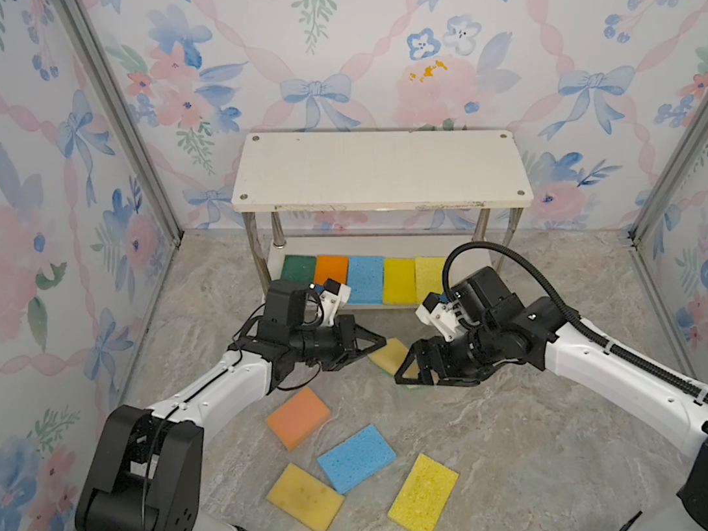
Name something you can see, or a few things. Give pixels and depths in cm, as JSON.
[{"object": "yellow sponge", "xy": [420, 505], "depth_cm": 81.4}, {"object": "peach pink sponge", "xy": [297, 420], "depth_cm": 90.9}, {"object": "yellow orange sponge", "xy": [309, 501], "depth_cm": 81.3}]
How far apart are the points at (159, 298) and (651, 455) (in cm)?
109.7
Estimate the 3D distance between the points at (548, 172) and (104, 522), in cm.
105.7
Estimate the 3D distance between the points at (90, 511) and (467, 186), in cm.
67.2
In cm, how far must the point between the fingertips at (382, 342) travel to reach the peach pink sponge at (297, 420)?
23.2
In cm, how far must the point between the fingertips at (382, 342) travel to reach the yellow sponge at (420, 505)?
27.9
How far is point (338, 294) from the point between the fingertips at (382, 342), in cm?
11.3
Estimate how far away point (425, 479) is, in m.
0.839
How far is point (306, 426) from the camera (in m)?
0.902
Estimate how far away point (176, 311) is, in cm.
108.7
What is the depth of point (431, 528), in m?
0.793
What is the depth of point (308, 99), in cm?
99.5
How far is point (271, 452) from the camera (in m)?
0.883
